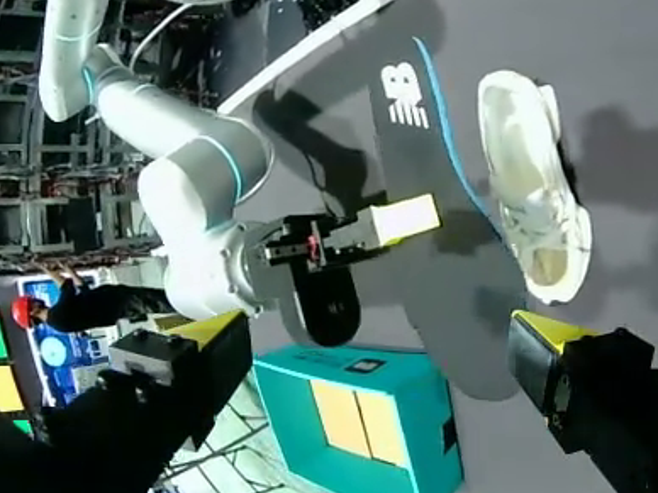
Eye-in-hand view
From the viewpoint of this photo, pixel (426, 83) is 21.2 centimetres away.
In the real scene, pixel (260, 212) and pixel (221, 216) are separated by 45.6 centimetres, point to point.
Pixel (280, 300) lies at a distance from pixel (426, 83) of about 19.9 centimetres.
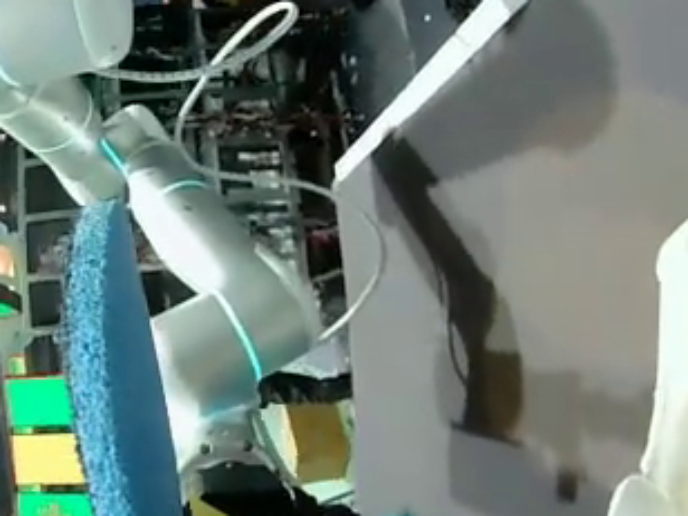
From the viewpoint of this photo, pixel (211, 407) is 39.1 centimetres away.
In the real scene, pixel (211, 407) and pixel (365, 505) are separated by 64.2 centimetres, point to point.
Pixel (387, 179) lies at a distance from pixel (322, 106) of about 240.3 centimetres.
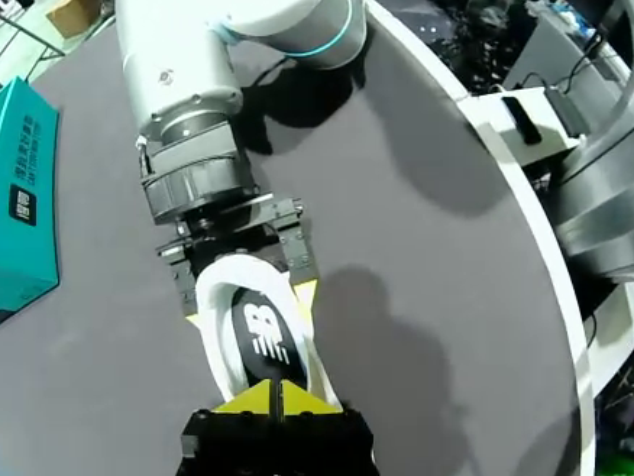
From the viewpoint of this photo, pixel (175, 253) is 24.8 centimetres away.
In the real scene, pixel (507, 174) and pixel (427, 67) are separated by 20.3 centimetres, point to point.
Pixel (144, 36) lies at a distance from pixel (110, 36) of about 51.6 centimetres.
